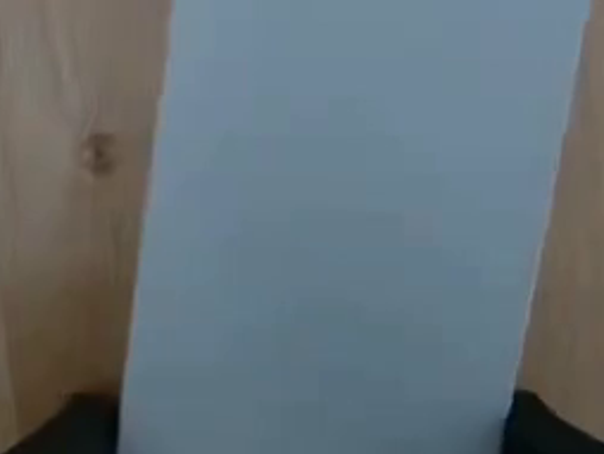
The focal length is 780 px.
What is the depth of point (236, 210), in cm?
9.0
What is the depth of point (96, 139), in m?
0.089
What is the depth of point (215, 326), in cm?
9.2
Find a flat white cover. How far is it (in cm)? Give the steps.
Pixel: (369, 177)
Opposite edges: (138, 267), (527, 317)
Size in pixels = √((527 - 138)² + (317 - 267)²) = 392 px
Physical size ≈ 4.6 cm
Depth = focal length · physical size / size in pixels = 780 · 4.6 / 392 = 9.2 cm
